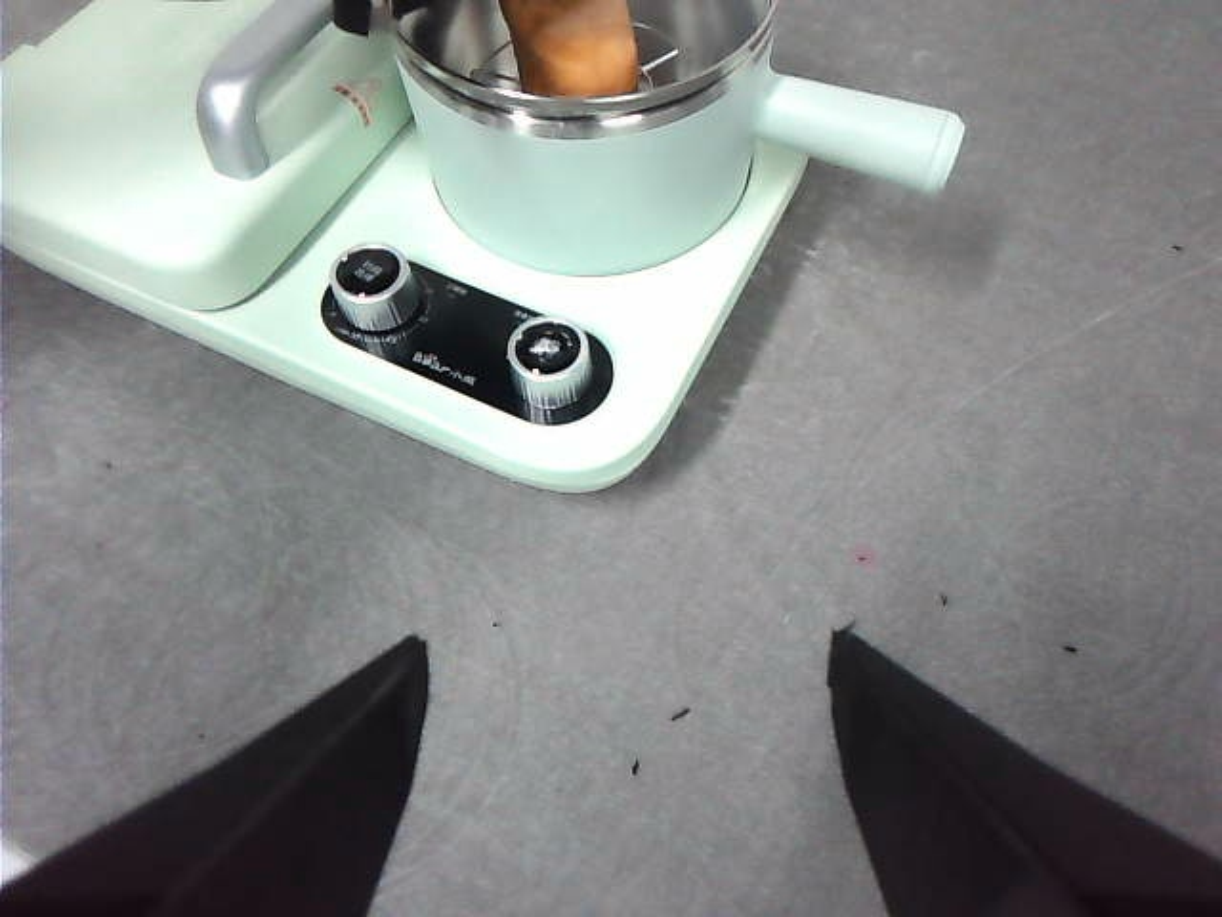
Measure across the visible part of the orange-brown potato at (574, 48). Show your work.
True size ≈ 5.0 cm
Edges: (514, 48), (636, 48)
Size in the image = 636 - 514 = 122 px
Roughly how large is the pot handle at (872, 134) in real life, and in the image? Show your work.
True size ≈ 7.9 cm
Edges: (762, 104), (955, 157)
Size in the image = √((955 - 762)² + (157 - 104)²) = 200 px
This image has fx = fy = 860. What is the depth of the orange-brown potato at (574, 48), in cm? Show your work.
Depth = focal length × true size / size in the image = 860 × 5.0 / 122 = 35.2 cm
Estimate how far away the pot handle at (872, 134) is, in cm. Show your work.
Depth = focal length × true size / size in the image = 860 × 7.9 / 200 = 34.0 cm
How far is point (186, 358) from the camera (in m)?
0.430
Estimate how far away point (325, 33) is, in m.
0.397
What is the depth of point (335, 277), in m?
0.358
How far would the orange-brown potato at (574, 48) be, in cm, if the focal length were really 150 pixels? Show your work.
Depth = focal length × true size / size in the image = 150 × 5.0 / 122 = 6.1 cm
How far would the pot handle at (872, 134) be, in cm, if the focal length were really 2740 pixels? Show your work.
Depth = focal length × true size / size in the image = 2740 × 7.9 / 200 = 108.2 cm
